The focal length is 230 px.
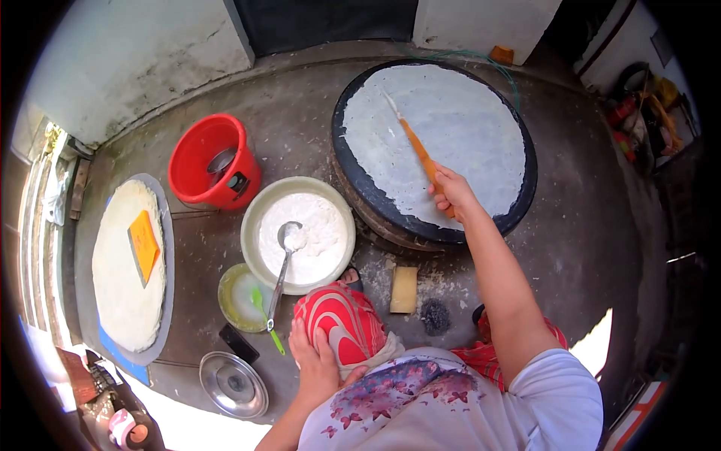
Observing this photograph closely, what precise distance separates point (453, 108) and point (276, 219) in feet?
2.070

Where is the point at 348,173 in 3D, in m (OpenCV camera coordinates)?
(-0.023, -0.088, 0.511)

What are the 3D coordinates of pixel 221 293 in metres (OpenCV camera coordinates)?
(-0.462, 0.268, 0.641)

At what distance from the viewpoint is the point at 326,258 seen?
2.245 ft

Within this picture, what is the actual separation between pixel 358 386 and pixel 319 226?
507 millimetres

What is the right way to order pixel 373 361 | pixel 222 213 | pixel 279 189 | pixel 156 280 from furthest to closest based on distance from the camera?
pixel 222 213, pixel 279 189, pixel 156 280, pixel 373 361

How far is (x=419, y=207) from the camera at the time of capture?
486 millimetres

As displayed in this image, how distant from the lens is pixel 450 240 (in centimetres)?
47.2

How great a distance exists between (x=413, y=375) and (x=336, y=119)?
0.570 m

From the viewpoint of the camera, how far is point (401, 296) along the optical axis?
65.6 cm

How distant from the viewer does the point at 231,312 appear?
0.638m

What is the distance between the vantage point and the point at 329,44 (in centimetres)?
97.8

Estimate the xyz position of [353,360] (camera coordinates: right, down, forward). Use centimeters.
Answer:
(-0.9, 23.2, 31.3)

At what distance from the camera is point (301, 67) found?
3.158 ft

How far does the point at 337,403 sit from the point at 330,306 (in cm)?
14.6

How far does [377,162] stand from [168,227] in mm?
538

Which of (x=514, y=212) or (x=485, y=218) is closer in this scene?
(x=485, y=218)

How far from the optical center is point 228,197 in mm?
623

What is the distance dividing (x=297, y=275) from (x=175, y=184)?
510mm

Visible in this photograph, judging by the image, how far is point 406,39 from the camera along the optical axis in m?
0.973

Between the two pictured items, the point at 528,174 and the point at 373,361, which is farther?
the point at 528,174

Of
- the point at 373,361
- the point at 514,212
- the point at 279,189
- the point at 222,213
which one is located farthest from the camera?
the point at 222,213
